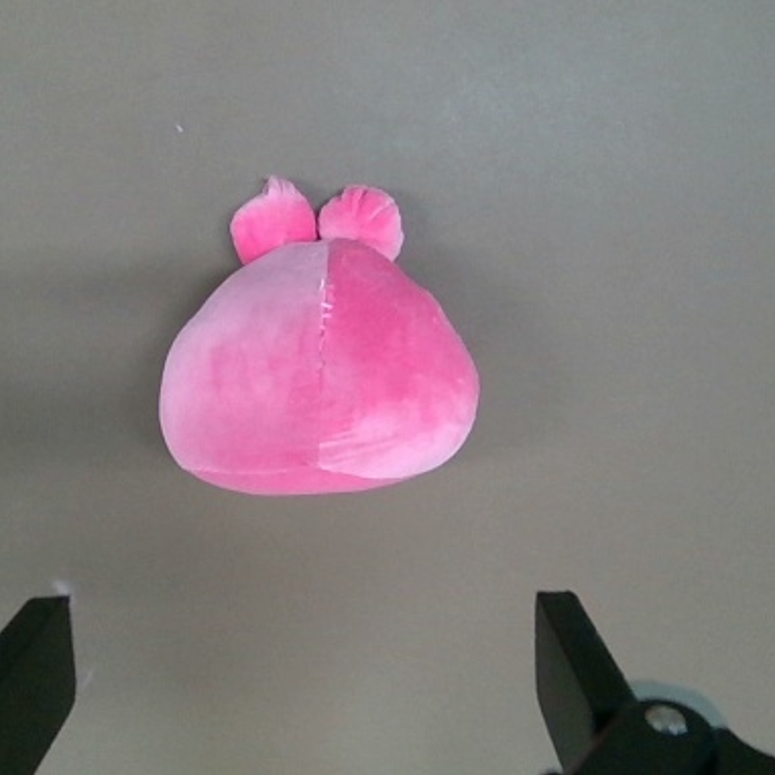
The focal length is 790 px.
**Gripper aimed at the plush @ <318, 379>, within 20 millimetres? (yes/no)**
Yes.

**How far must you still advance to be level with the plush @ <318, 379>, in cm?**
26.2

